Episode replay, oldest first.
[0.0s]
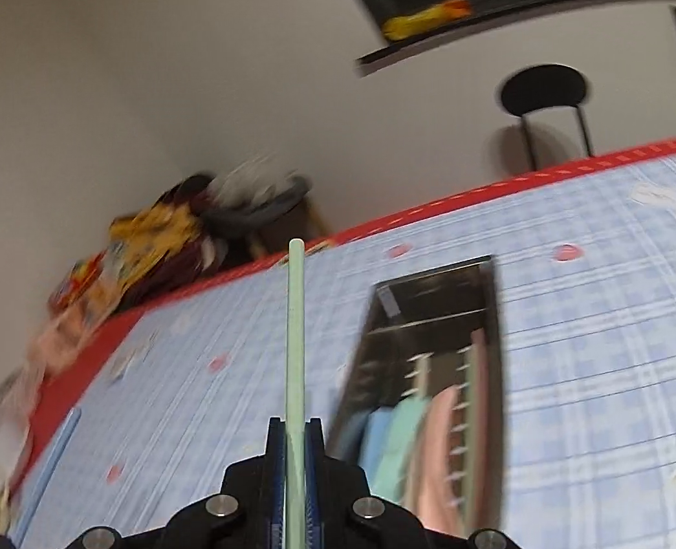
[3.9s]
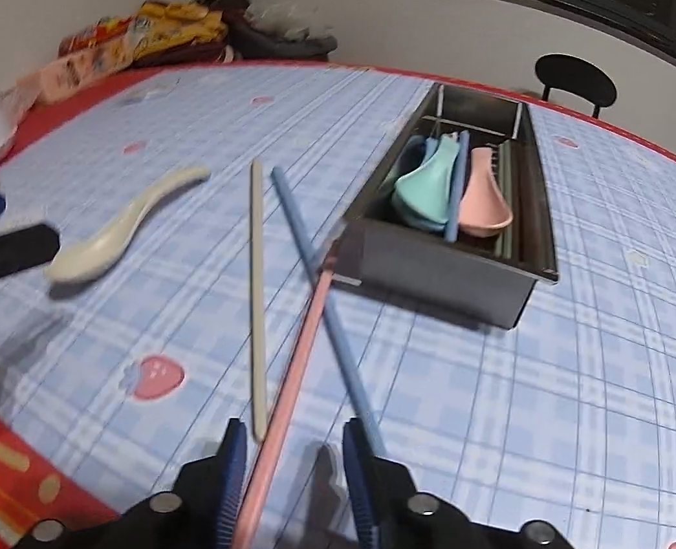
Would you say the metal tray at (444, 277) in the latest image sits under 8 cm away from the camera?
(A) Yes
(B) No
B
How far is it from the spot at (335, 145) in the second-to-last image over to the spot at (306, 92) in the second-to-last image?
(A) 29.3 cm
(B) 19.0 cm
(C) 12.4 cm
B
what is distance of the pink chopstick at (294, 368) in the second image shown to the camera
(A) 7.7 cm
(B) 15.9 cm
B
